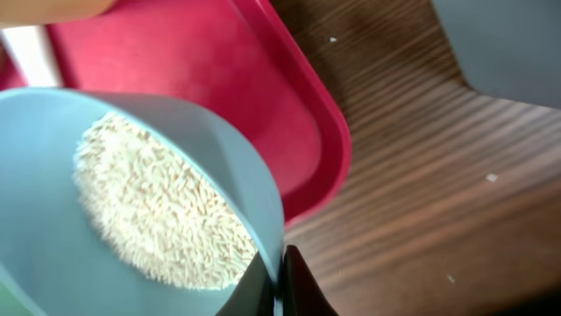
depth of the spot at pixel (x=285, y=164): 185 mm
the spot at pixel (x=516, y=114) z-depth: 166 mm
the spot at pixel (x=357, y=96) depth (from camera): 167 mm
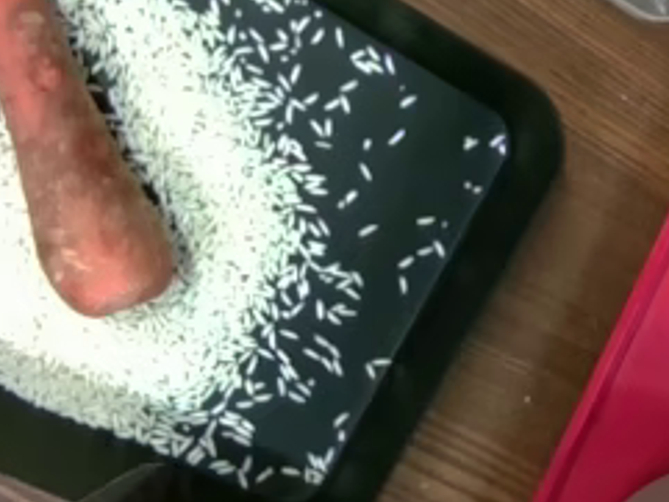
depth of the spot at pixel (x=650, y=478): 354 mm
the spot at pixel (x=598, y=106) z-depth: 336 mm
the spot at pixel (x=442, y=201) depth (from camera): 336 mm
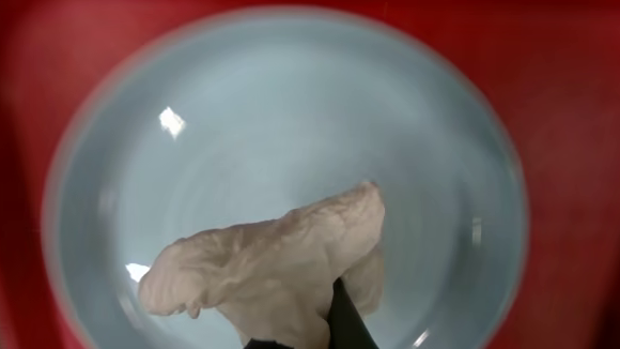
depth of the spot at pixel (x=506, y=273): 158 mm
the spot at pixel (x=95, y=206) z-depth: 140 mm
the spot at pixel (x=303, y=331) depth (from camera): 71 mm
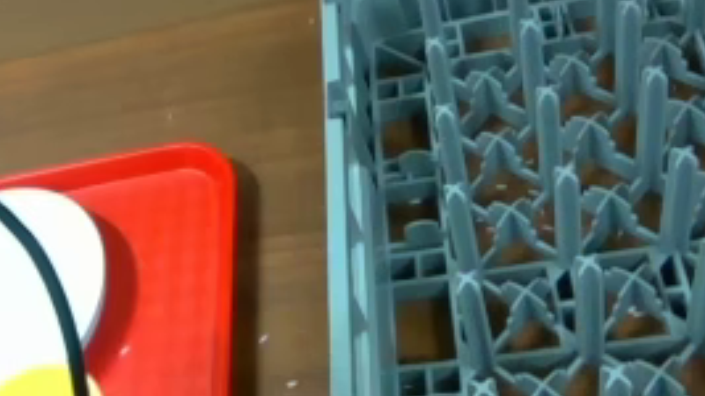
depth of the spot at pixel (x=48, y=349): 521 mm
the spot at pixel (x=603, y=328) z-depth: 415 mm
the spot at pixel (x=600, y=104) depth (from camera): 535 mm
